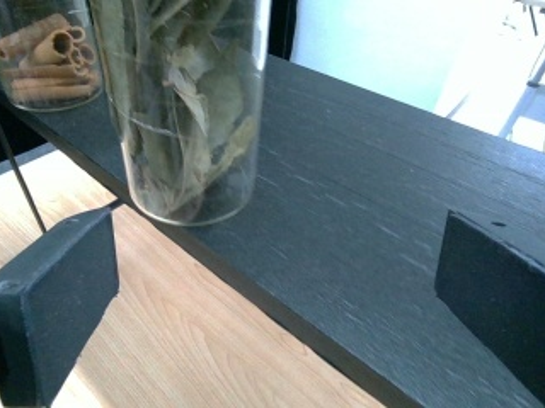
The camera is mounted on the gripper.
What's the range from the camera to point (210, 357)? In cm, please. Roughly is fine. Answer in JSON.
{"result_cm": 34}
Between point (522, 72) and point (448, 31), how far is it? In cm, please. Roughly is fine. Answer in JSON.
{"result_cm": 151}
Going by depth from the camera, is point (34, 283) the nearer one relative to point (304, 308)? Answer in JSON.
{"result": true}
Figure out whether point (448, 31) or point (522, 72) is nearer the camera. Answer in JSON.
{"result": "point (448, 31)"}
